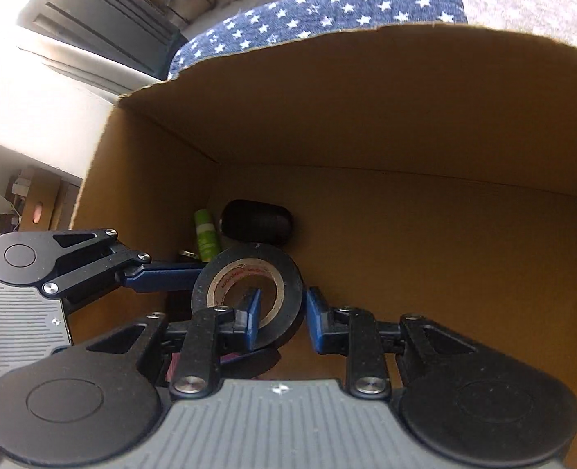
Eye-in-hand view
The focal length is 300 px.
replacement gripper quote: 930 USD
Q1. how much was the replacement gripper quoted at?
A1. It was quoted at 930 USD.

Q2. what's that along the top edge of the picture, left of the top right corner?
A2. It's a blue fabric-like material with white stars.

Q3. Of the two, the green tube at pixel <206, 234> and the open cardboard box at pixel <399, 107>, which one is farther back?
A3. the green tube

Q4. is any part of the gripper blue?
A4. Yes, the gripper has blue parts on its fingers.

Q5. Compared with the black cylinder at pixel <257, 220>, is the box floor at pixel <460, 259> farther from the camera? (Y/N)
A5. N

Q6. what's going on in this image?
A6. A black gripper is reaching into an open brown box, with a dark round object at its fingers and a few small items in the corner.

